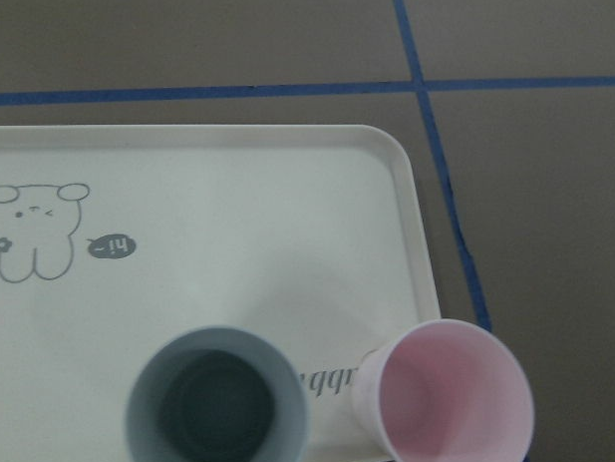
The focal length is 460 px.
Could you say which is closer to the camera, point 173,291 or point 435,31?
point 173,291

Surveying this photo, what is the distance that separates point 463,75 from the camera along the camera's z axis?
0.382 m

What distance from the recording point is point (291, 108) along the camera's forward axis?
0.346m

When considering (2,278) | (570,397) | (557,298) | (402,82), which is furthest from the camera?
(402,82)

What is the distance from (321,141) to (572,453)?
0.268m

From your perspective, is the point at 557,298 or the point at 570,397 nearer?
the point at 570,397

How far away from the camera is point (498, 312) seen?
32.2 cm

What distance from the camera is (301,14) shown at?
37.4 centimetres

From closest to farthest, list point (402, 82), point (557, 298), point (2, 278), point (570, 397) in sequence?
point (2, 278), point (570, 397), point (557, 298), point (402, 82)

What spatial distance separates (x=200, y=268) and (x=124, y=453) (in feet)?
0.368

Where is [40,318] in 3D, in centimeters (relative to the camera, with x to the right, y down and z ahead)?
(-15.7, 5.2, 27.2)

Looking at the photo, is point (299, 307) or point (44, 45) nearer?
point (299, 307)

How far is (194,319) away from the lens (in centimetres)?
28.6

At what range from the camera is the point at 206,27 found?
1.167 ft

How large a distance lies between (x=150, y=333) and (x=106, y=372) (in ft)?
0.104

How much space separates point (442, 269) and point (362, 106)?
137mm

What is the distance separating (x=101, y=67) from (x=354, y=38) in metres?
0.195

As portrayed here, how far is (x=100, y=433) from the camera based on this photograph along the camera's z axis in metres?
0.259

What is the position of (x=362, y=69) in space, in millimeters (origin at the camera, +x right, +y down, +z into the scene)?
(43, -128, 367)

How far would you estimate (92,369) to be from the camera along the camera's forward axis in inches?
10.56

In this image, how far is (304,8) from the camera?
377mm

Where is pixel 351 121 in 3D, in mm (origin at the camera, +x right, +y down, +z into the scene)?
(33, -83, 351)

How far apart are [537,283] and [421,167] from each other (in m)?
0.119
